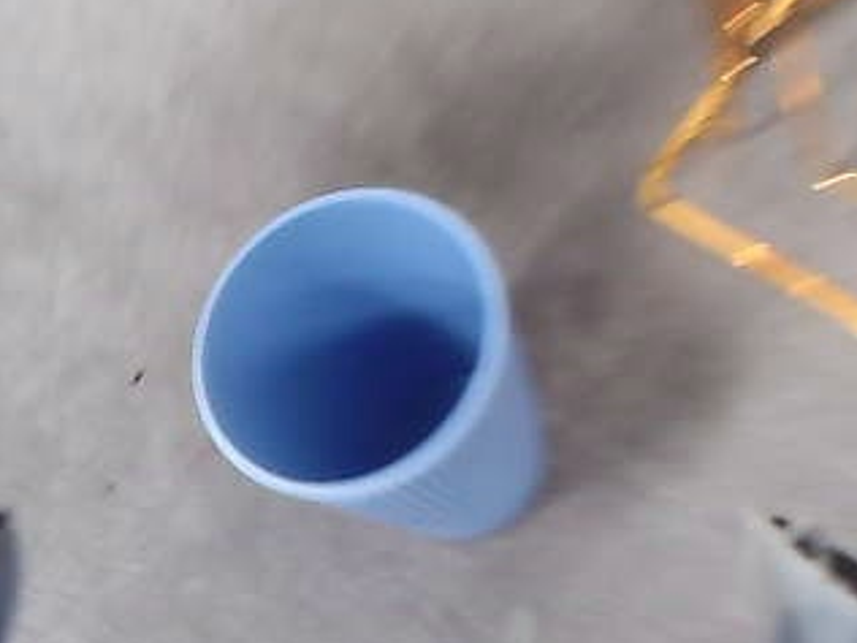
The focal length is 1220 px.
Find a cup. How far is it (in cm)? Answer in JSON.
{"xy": [364, 386], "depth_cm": 37.6}
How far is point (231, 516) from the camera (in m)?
0.410
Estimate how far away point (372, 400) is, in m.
0.382
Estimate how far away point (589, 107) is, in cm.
43.0
